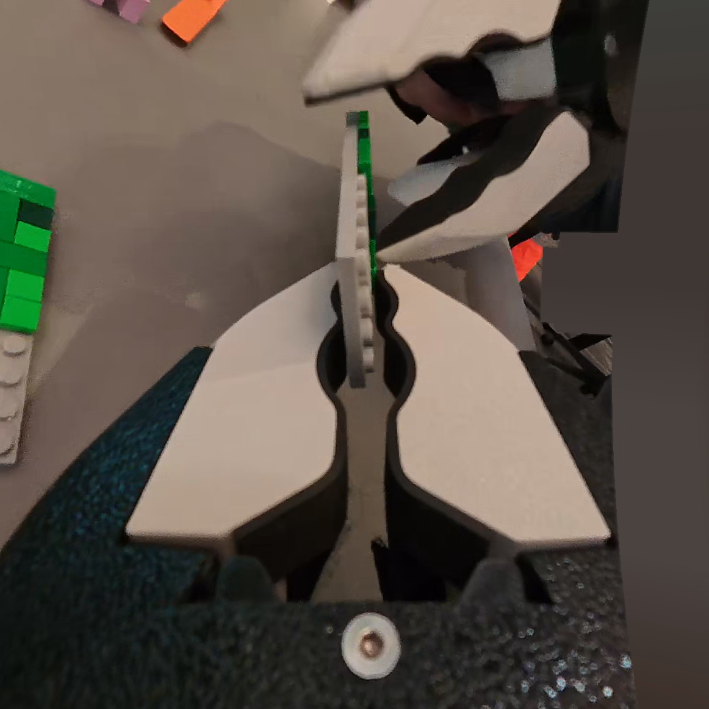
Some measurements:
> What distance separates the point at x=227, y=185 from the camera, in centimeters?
It's roughly 21.4 cm from the lens.
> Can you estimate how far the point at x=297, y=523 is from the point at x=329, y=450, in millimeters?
Around 11 mm.
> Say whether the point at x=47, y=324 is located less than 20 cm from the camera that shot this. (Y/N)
Y.
